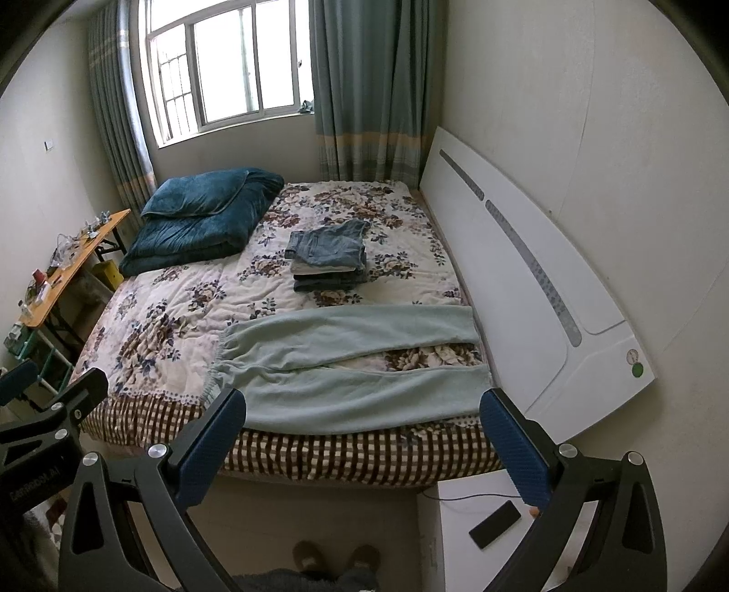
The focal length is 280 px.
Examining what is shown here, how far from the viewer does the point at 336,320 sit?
106.5cm

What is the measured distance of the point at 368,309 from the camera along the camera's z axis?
3.608 ft

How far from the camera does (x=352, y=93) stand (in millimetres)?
1439

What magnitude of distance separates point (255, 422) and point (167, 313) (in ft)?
2.33

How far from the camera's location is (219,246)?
50.43 inches

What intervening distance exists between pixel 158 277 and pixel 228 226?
1.629ft

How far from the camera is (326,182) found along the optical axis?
1956 millimetres

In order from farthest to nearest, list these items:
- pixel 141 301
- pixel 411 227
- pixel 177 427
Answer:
1. pixel 411 227
2. pixel 141 301
3. pixel 177 427

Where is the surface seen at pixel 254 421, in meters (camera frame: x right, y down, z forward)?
(-0.345, 0.353, 0.762)

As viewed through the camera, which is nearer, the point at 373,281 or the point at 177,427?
the point at 177,427

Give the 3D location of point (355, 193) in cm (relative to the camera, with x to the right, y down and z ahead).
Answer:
(-8.0, -78.1, 181.5)

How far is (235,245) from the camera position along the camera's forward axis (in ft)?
4.32

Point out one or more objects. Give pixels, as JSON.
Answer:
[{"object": "phone", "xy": [494, 524]}]

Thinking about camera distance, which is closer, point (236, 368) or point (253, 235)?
point (236, 368)

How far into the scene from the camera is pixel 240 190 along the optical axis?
1.49 m

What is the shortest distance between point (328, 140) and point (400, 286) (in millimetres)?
1246

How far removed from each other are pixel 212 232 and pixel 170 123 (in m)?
1.48

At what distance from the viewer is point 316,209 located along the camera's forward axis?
1.64 metres
